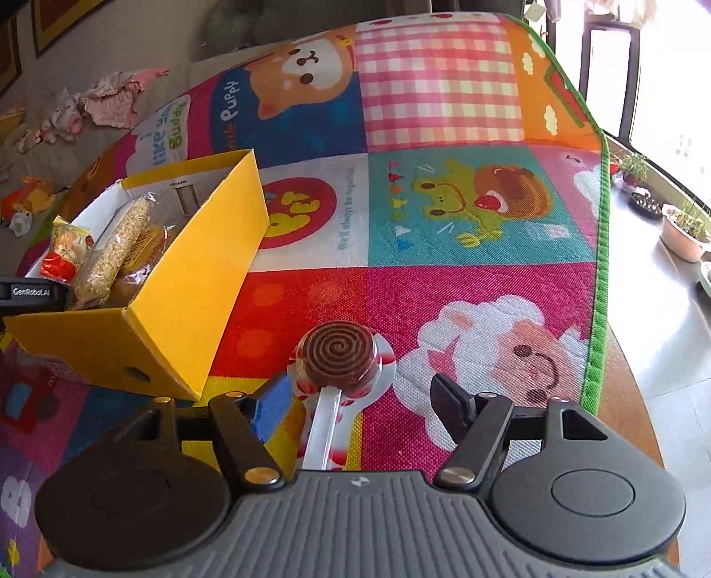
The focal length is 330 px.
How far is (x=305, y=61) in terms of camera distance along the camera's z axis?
337 mm

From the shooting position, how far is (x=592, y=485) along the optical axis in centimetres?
4.5

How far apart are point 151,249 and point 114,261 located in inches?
1.20

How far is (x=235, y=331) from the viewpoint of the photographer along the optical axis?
20.9cm

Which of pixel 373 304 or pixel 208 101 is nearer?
pixel 373 304

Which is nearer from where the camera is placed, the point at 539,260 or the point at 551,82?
the point at 539,260

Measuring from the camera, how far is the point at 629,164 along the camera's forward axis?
1.375 meters

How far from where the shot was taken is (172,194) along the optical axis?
27.3 cm

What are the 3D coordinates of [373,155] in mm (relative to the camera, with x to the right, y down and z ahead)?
(15, -168, 362)

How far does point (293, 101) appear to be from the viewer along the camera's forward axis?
347mm

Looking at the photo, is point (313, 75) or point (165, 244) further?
point (313, 75)

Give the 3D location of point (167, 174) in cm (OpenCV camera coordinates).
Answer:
(-18.2, -11.8, 25.9)

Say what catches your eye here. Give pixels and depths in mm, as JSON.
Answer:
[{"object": "brown spiral lollipop", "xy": [341, 358], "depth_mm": 172}, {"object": "quilted mat", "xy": [445, 213], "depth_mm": 288}, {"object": "box", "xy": [195, 285], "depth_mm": 171}]

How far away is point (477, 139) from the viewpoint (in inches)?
13.77

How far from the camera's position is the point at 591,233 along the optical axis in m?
0.249

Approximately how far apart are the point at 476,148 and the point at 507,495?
0.383 meters

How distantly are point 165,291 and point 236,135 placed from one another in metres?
0.308

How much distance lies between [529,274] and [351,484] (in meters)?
0.219
